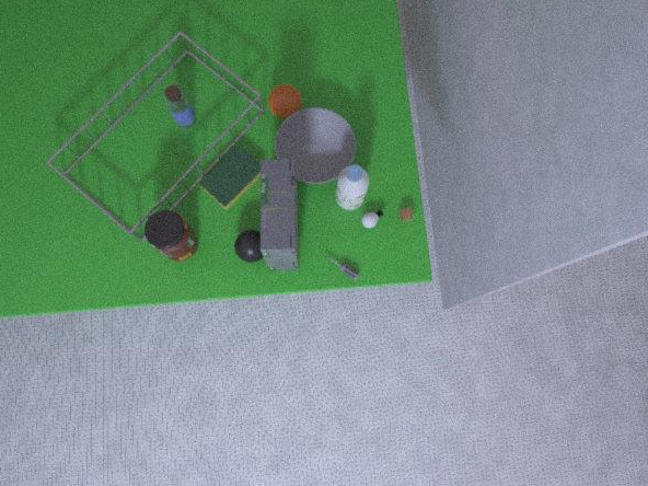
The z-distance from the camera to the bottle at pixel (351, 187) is 1.03 m.
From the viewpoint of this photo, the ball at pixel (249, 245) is 1.05 m away.
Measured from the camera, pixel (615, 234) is 0.79 m away.
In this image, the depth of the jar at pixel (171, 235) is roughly 0.99 m.
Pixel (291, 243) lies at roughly 0.90 m from the camera.
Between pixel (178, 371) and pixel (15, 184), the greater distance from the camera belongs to pixel (178, 371).
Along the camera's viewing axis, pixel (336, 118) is 1.14 m out.
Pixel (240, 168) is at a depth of 1.13 m.
